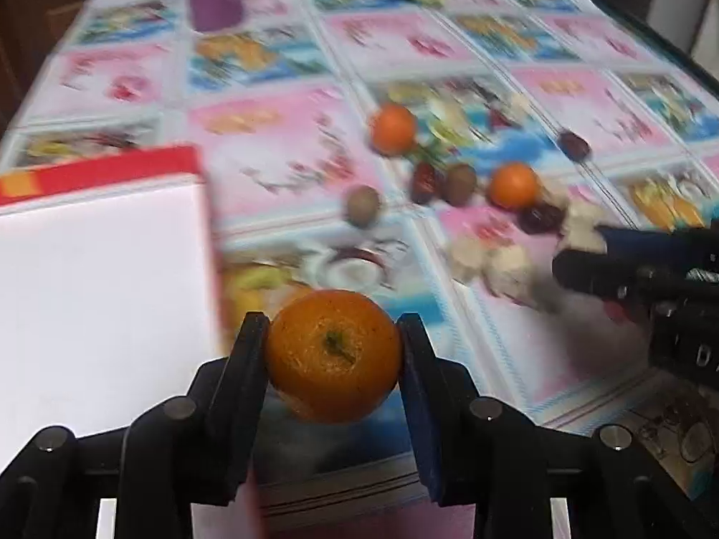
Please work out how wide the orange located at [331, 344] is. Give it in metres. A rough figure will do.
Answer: 0.03m.
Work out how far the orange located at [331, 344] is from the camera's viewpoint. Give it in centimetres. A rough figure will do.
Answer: 10cm.
